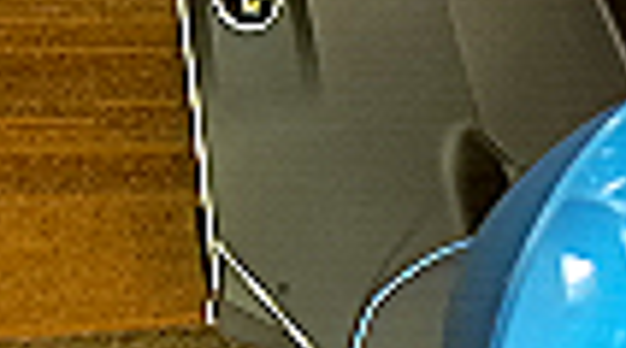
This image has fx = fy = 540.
Operator: From where the camera sits, does point (510,120) lie nearer than point (333,327)?
A: Yes
B: No
Robot: B
Operator: In this picture, how far from the camera is point (369,286)?
A: 40.0 cm
B: 82.3 cm
Robot: A
Operator: Tell me how far into the scene point (256,209) sits, measured from the camera.
A: 63.6 cm
B: 41.0 cm
Robot: B
